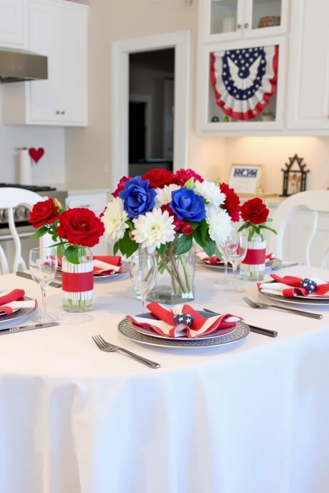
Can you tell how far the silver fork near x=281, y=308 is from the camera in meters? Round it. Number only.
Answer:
2.3
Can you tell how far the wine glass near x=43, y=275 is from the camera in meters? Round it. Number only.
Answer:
2.2
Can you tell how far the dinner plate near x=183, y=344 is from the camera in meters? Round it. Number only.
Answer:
2.0
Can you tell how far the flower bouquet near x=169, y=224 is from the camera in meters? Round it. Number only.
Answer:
2.2
